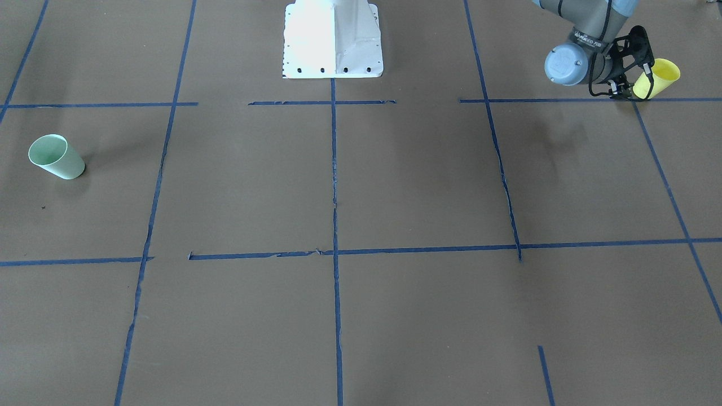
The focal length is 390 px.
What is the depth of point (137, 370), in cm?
72.7
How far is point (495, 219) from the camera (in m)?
0.885
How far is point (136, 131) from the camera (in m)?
0.935
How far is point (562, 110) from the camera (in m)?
1.021
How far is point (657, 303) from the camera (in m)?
0.819
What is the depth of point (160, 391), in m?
0.715
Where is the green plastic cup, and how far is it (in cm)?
(52, 153), 85.1 cm
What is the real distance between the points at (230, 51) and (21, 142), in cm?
53.7
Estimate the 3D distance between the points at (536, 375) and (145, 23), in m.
1.295
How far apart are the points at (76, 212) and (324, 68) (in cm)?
66.4
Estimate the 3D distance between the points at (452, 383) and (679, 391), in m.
0.442
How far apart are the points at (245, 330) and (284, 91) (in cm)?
59.6
